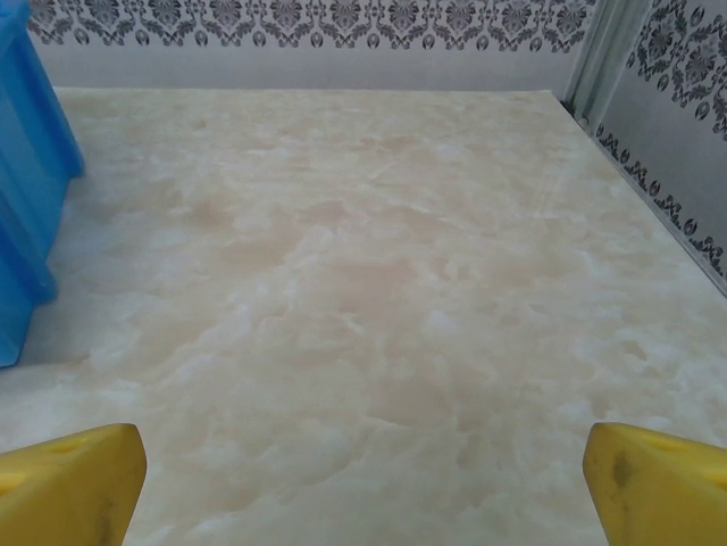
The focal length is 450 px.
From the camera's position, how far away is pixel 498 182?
1.194 feet

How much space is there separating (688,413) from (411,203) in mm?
213

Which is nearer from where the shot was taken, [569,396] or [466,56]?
[569,396]

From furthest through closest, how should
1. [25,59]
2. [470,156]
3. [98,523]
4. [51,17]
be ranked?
[51,17], [470,156], [25,59], [98,523]

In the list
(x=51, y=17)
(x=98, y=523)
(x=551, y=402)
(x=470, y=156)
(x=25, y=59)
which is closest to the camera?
(x=98, y=523)

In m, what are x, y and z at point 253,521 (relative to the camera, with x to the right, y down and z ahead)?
(-0.045, 0.099, 0.180)

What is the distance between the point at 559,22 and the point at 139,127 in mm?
441

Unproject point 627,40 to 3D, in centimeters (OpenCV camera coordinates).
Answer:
(27.2, -24.5, 45.6)

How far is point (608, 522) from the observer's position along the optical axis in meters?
0.087

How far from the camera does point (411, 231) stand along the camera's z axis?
31.5 cm

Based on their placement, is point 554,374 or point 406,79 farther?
point 406,79

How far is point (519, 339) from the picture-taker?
0.252m

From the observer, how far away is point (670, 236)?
1.064 ft

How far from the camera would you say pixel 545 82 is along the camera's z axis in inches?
20.22

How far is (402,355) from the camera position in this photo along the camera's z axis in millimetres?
241

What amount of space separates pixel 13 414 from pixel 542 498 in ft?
0.802

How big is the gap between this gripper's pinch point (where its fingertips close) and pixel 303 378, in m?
0.139

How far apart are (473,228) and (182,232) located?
203mm

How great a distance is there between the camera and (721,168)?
1.168 feet

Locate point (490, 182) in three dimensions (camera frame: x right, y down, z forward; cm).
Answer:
(10.3, -7.8, 36.4)

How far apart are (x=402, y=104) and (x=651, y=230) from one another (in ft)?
0.858

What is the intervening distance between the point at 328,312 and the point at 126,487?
17.6 cm

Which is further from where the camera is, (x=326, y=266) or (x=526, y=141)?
(x=526, y=141)

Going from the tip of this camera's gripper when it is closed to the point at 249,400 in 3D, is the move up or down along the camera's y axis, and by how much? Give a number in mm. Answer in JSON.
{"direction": "down", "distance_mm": 25}

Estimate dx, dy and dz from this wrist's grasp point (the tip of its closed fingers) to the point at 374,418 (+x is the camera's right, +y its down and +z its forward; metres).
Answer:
(0.004, 0.032, 0.121)

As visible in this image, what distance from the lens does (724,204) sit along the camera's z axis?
355 mm

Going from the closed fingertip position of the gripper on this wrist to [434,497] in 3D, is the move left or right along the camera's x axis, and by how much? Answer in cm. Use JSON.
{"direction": "right", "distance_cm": 3.0}
